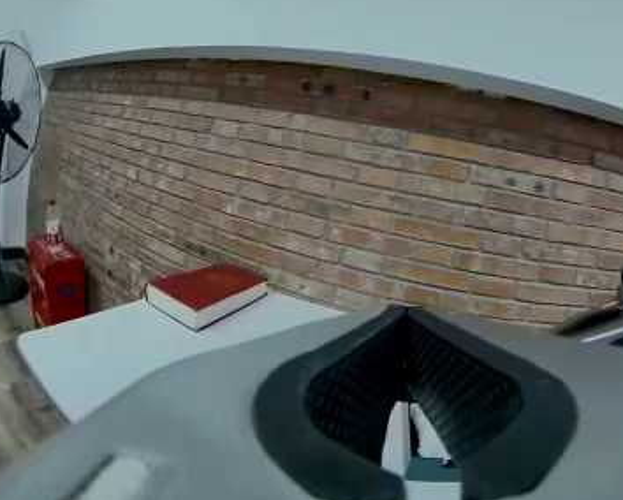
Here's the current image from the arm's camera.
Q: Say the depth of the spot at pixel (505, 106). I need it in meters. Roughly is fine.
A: Roughly 0.50 meters.
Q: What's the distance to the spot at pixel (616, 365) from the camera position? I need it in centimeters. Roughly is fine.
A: Roughly 4 centimeters.
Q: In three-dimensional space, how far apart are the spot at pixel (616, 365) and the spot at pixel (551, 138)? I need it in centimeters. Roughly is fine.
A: Roughly 77 centimeters.
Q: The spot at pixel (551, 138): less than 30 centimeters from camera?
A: No.
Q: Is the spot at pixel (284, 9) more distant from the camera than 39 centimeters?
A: Yes.
